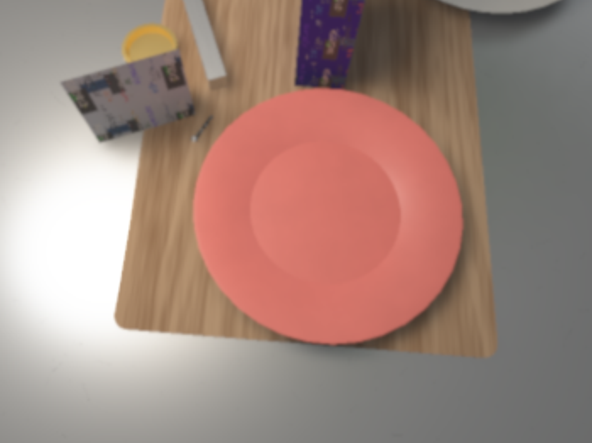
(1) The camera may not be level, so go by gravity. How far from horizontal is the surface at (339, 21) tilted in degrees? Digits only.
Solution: 90
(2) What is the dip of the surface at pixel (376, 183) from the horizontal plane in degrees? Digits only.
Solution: 0
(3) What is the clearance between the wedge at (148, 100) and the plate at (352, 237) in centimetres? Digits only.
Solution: 4
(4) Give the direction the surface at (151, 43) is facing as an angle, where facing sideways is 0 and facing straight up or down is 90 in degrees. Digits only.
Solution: 89
